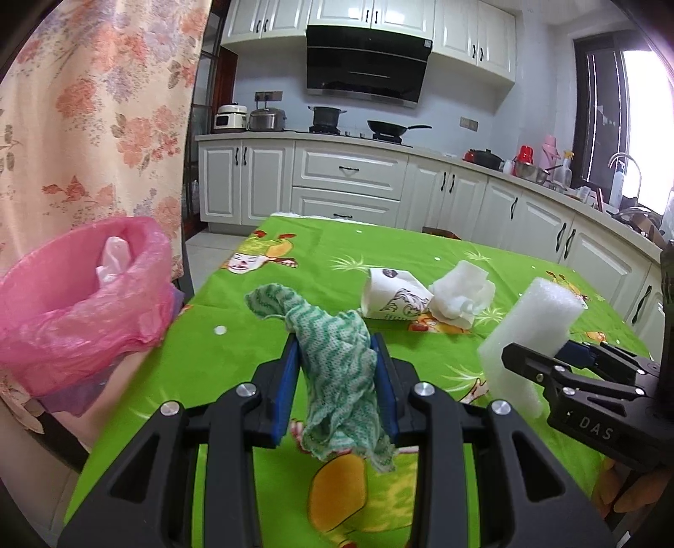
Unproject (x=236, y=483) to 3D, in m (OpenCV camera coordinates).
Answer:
(-0.022, 0.046, 0.041)

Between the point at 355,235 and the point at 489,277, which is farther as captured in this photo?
the point at 355,235

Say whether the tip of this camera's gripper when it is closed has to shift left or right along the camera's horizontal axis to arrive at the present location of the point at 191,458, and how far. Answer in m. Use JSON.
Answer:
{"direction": "left", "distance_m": 0.044}

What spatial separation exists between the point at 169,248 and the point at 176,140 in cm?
49.4

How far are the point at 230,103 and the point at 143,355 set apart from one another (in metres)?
2.473

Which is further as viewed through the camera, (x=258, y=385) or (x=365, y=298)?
(x=365, y=298)

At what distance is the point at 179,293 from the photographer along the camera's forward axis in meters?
0.254

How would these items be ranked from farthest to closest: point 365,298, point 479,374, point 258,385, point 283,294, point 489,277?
point 489,277 > point 365,298 > point 479,374 > point 283,294 > point 258,385

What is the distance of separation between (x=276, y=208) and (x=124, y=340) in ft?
5.655

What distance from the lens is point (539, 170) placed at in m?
0.970

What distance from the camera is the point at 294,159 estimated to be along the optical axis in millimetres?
1575

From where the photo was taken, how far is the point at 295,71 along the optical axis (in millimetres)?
1674

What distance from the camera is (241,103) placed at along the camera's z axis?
185.0 centimetres

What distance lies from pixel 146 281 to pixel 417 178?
167.6cm

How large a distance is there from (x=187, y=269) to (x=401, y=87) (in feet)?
6.323

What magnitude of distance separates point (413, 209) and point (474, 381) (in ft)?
5.279

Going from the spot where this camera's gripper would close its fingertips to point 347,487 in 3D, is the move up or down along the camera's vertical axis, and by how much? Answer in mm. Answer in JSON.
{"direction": "down", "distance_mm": 90}

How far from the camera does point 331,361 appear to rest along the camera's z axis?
10.6cm

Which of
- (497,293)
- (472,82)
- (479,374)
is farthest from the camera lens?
(472,82)

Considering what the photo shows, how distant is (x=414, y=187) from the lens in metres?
1.582

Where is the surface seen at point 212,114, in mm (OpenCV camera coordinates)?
(-1073, -1424, 1749)

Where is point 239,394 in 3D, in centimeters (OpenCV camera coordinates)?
(-3.0, 3.7, 7.2)

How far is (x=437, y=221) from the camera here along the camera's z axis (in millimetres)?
1668

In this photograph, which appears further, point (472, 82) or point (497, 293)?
point (472, 82)

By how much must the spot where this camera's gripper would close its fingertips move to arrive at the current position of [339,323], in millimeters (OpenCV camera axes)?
(2, -14, -14)

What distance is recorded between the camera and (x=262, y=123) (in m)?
1.643

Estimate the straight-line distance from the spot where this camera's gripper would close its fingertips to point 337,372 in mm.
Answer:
27
